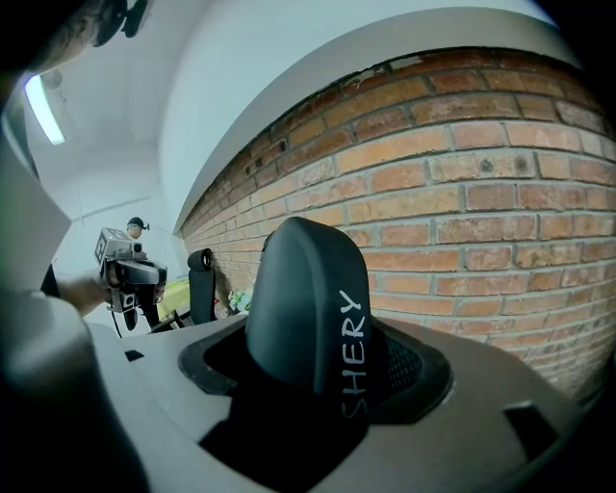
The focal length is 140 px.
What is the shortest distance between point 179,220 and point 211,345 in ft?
5.35

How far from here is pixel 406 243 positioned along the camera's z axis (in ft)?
0.90

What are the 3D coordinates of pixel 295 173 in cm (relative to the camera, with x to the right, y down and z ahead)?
(-3.3, -20.4, 38.5)

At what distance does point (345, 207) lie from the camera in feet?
1.10

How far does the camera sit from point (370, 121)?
23.7 cm

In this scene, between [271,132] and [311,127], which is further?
[271,132]

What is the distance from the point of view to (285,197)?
17.12 inches

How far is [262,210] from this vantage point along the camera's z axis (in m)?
0.52

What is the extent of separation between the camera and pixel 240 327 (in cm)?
9.1

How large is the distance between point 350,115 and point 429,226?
0.29 m

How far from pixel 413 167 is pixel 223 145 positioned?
502mm

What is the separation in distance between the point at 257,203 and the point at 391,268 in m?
0.49

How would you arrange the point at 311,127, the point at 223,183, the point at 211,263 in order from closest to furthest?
1. the point at 311,127
2. the point at 223,183
3. the point at 211,263

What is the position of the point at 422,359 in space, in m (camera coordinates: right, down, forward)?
(0.061, 0.061, 0.054)

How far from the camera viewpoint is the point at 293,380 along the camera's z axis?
0.219 ft

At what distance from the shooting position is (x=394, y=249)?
0.963 ft

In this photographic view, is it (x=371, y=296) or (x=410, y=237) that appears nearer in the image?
(x=410, y=237)
